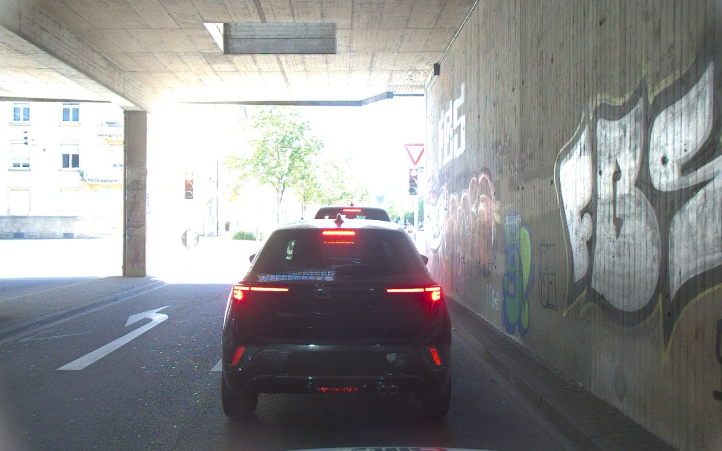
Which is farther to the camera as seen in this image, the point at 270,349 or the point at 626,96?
the point at 626,96

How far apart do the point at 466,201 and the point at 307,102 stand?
815 cm

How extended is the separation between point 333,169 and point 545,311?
61045 mm

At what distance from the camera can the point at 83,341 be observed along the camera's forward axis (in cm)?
772

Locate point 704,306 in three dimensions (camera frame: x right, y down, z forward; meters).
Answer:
(2.06, 0.50, 3.71)

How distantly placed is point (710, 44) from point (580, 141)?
2.04m

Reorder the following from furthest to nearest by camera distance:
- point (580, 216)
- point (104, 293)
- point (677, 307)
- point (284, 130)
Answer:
point (284, 130) → point (104, 293) → point (580, 216) → point (677, 307)

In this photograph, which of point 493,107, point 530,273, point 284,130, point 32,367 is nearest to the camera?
point 32,367

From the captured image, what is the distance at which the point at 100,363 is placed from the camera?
6.54 meters

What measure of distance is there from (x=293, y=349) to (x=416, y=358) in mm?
889

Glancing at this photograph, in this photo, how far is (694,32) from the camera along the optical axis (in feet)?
12.6

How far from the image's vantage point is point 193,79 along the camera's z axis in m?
14.6

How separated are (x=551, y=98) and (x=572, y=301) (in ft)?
6.84

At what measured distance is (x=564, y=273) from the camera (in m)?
6.08

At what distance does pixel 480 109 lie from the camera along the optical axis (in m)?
9.70

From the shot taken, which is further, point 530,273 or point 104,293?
point 104,293

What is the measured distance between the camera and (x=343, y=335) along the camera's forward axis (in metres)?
4.18

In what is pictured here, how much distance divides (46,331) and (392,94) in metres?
10.8

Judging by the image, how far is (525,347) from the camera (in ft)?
23.4

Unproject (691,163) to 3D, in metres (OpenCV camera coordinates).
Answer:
(2.09, -0.36, 3.91)

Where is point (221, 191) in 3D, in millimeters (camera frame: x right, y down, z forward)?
(-14665, -2908, 61094)

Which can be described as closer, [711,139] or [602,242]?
[711,139]

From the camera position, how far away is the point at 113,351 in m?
7.09
